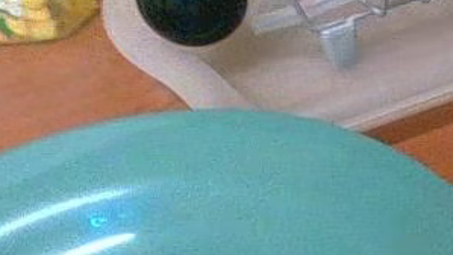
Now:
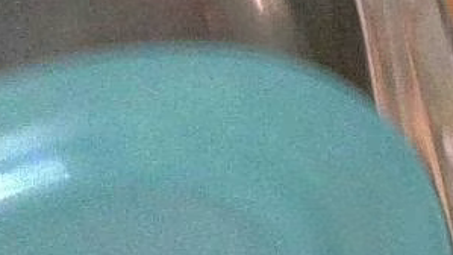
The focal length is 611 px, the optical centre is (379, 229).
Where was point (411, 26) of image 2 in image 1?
out of view
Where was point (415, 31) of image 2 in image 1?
out of view
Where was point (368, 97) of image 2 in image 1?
out of view
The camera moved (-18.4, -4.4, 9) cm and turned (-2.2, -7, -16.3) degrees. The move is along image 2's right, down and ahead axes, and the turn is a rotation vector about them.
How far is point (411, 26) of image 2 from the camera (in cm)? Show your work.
Match in image 1: out of view, so can't triangulate
Depth ≈ 23.4 cm
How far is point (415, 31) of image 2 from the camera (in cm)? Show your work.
Match in image 1: out of view, so can't triangulate
Depth ≈ 23.1 cm
